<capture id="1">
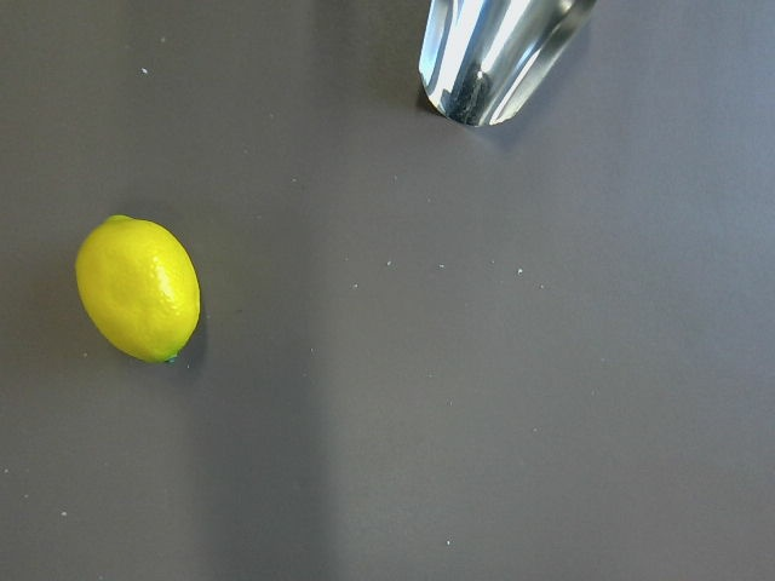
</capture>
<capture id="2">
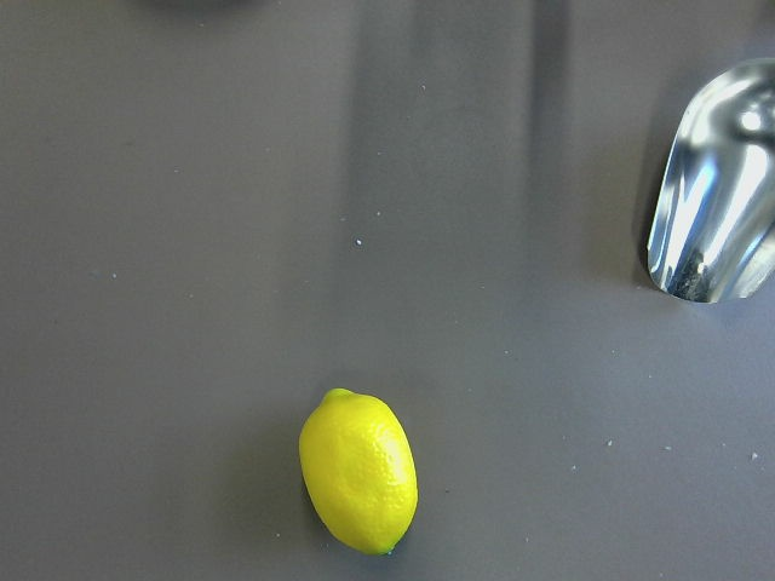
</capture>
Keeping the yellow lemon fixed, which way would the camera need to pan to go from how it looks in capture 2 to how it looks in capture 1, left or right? right
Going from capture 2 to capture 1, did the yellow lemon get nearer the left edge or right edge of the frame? left edge
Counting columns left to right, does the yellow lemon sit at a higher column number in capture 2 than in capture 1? yes
